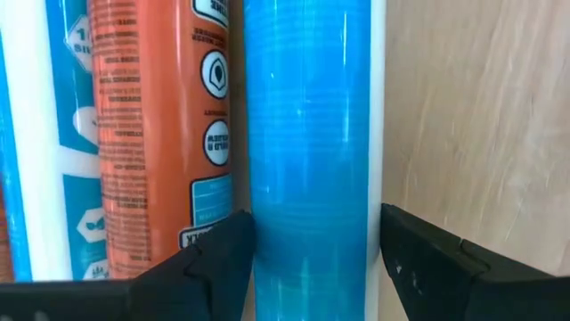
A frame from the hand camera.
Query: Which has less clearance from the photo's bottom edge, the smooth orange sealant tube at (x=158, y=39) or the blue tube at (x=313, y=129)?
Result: The blue tube.
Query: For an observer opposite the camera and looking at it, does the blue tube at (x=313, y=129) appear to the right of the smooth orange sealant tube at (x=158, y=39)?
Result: No.
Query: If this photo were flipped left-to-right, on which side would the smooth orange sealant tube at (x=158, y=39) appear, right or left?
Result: Right.
